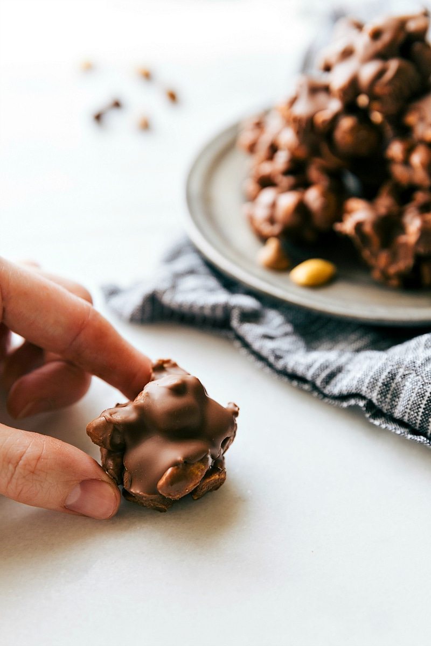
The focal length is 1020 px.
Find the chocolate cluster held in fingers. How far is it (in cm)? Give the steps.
Pixel: (165, 439)
Endpoints: (115, 481), (213, 400)
Size in the image = √((213 - 115)² + (481 - 400)²) = 127 px
Actual size ≈ 3.3 cm
Depth = focal length · actual size / size in the image = 1020 · 3.3 / 127 = 26.5 cm
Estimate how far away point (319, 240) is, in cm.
37.1
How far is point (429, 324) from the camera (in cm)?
32.3
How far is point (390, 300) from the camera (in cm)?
34.1
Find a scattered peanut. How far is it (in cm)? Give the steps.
Pixel: (313, 272)
Endpoints: (290, 277), (335, 268)
Size in the image = √((335 - 290)² + (277 - 268)²) = 46 px
Actual size ≈ 1.6 cm
Depth = focal length · actual size / size in the image = 1020 · 1.6 / 46 = 35.5 cm
